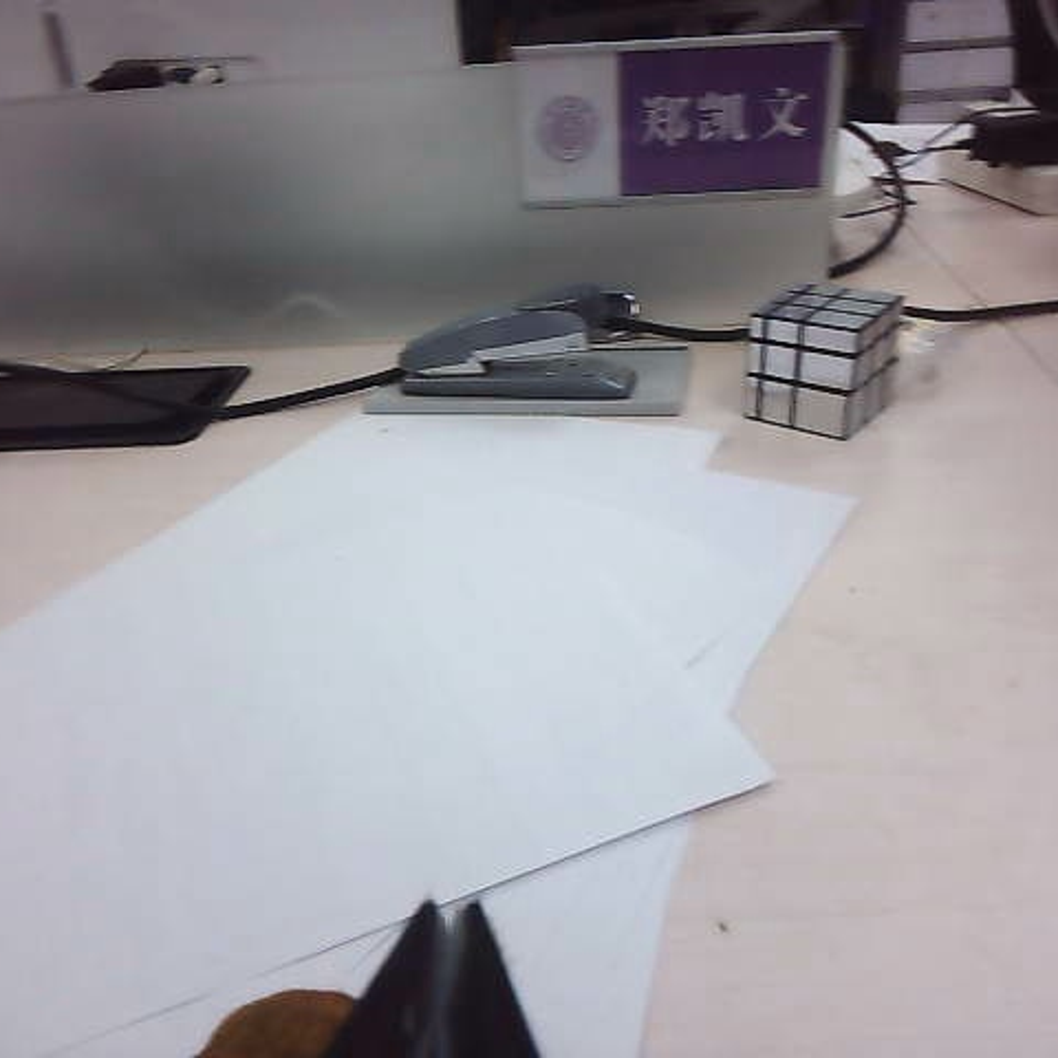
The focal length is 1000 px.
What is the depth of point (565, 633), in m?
0.378
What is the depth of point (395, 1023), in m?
0.079
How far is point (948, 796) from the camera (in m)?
0.297
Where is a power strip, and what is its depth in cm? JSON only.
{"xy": [1041, 188], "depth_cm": 81.7}
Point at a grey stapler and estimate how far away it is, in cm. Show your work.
Pixel: (501, 353)
Edge pixels: (404, 351), (591, 356)
Span in the image = √((591 - 404)² + (356 - 351)²) = 187 px
Physical span ≈ 10.9 cm
Distance from the camera = focal length × physical span / span in the image = 1000 × 10.9 / 187 = 58.3 cm
